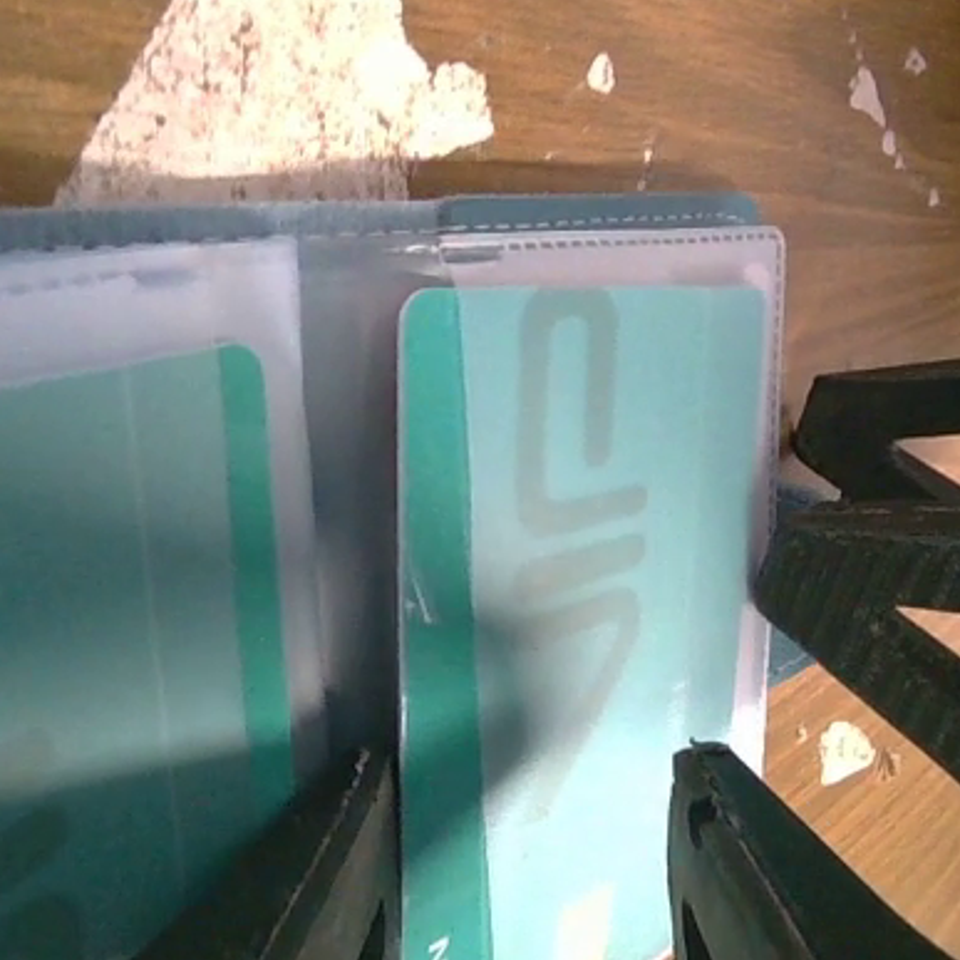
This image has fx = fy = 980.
1. If one person said the teal card at x=13, y=710 is left of the teal-green card at x=581, y=437 and another said the teal-green card at x=581, y=437 is left of the teal card at x=13, y=710, which claim would be wrong, the first claim or the second claim?
the second claim
2. A gripper starting at the camera moves straight at a fixed speed. Which of the teal-green card at x=581, y=437 or the teal card at x=13, y=710 takes more time to reach?
the teal-green card
3. Horizontally in the camera view, the space between the teal-green card at x=581, y=437 and the teal card at x=13, y=710 lies on which side of the teal card at x=13, y=710, left or right?
right
